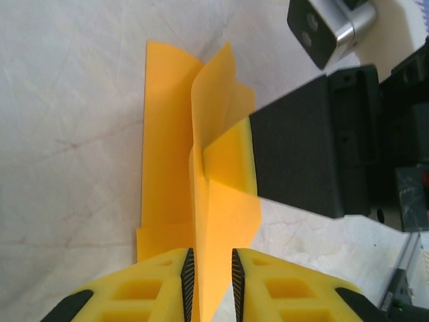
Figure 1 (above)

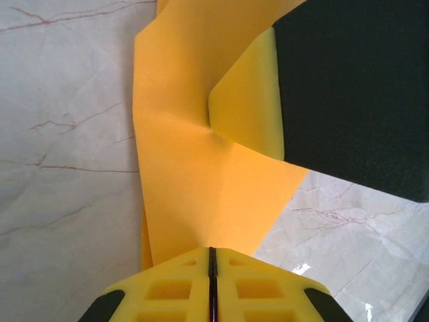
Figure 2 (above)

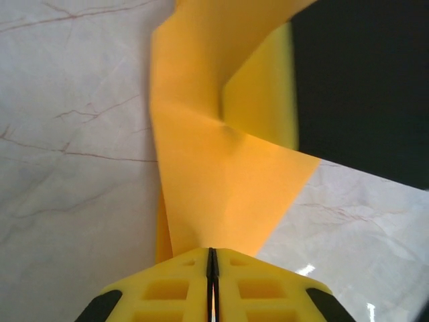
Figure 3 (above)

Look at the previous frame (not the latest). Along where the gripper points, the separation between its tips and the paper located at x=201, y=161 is 0.025 m.
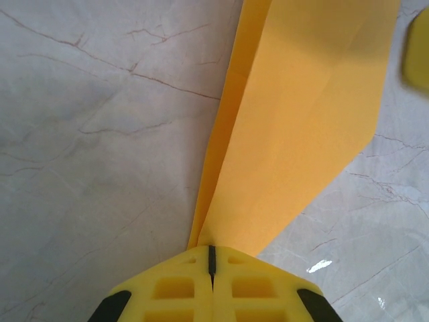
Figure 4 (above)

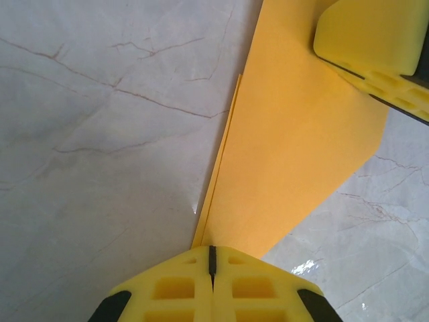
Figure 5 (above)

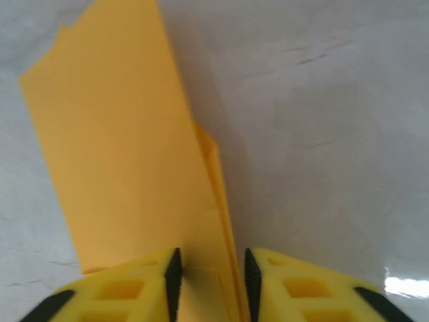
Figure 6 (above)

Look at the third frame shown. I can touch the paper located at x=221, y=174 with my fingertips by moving 0.004 m right, 0.020 m up and 0.028 m forward.
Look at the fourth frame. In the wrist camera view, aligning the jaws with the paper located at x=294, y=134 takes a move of 0.033 m right and 0.036 m up.
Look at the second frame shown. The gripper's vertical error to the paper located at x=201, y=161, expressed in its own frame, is 0.027 m up.
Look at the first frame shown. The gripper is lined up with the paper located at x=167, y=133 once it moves 0.024 m left and 0.024 m up.
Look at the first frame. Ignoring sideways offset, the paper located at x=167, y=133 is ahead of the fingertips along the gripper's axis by 0.065 m.
